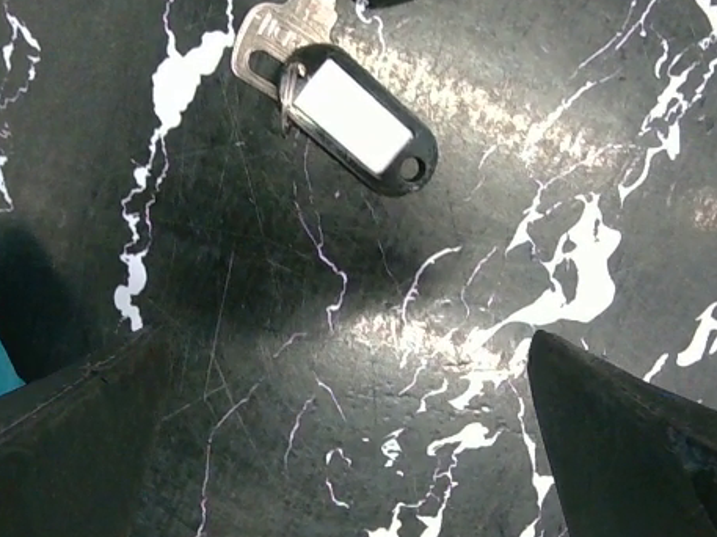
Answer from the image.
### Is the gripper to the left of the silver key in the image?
No

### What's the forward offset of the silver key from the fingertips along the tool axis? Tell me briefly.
61 mm from the fingertips.

